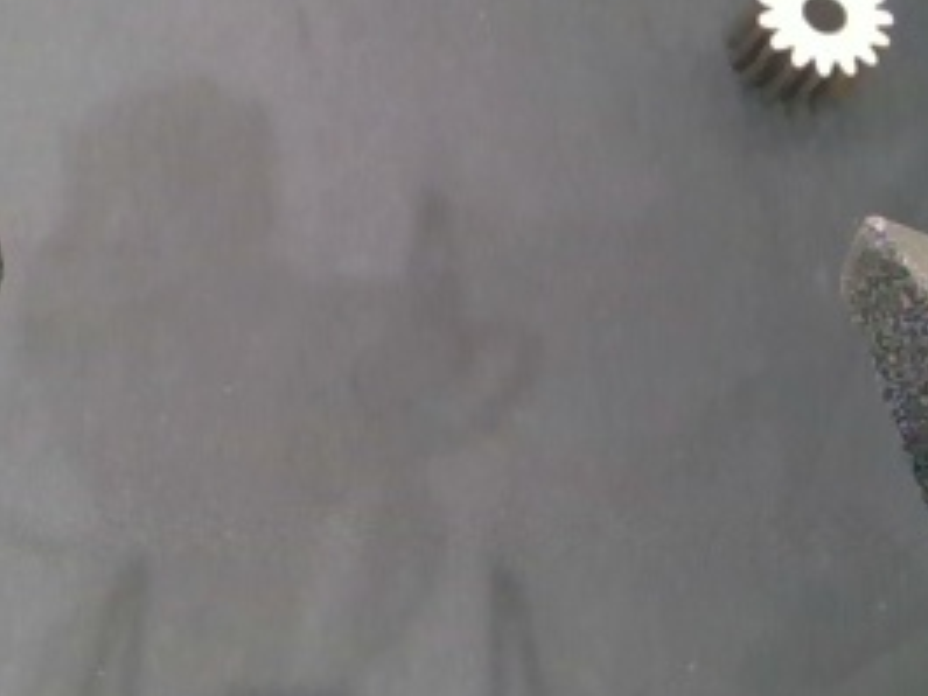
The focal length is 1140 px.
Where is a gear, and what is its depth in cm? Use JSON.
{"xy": [814, 33], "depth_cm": 35.2}
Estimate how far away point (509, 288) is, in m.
0.35
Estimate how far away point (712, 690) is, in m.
0.32
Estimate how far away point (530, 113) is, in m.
0.37
